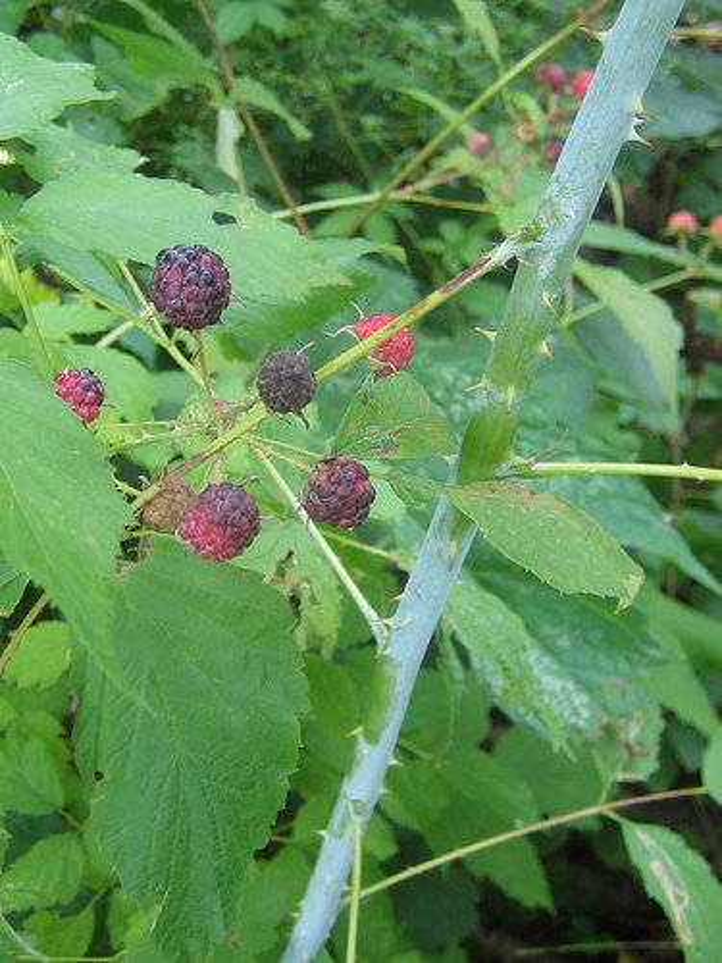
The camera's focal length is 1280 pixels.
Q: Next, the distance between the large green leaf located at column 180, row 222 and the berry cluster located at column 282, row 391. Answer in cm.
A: I get 3.6 cm.
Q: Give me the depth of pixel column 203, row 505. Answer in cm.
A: The depth is 17.9 cm.
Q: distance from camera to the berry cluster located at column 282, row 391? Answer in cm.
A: The berry cluster located at column 282, row 391 sits about 17.3 cm away.
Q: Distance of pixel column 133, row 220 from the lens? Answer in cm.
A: The depth is 18.8 cm.
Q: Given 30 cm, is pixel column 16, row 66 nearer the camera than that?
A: yes
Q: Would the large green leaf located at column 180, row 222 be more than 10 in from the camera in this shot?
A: no
